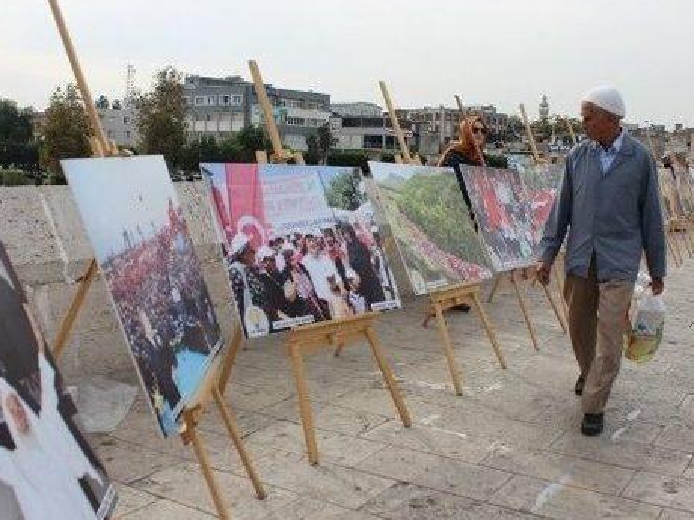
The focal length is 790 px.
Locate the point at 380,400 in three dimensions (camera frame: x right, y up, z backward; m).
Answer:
(0.20, -0.82, -4.62)

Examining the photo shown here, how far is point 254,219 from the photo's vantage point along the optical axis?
3.72 meters

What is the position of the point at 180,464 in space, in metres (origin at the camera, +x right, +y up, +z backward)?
(-0.75, -0.93, -3.64)

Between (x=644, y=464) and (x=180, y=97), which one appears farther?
(x=180, y=97)

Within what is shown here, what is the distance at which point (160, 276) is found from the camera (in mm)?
2708

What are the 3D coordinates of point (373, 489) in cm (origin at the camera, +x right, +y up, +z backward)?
(11, -98, -340)

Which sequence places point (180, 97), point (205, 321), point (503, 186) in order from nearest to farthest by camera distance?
1. point (205, 321)
2. point (503, 186)
3. point (180, 97)

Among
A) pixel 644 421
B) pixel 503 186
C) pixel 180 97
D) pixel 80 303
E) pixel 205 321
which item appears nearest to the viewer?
pixel 205 321

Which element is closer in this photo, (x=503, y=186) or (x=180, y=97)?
(x=503, y=186)

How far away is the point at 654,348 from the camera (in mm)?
4417

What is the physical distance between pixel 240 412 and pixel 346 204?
1.28m

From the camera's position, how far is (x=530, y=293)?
27.7ft

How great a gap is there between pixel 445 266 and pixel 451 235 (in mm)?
386

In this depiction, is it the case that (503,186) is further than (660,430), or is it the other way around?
(503,186)

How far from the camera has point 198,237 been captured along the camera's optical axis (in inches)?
226

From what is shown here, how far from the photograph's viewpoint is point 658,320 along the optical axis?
438cm

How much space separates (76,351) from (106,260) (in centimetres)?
265

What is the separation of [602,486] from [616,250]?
1255mm

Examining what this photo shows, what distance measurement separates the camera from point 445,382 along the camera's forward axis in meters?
5.00

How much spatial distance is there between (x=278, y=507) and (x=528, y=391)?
2160mm

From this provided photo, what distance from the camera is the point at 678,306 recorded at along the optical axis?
26.5ft

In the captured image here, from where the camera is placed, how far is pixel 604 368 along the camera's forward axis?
4.08 metres

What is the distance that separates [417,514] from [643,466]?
122 centimetres
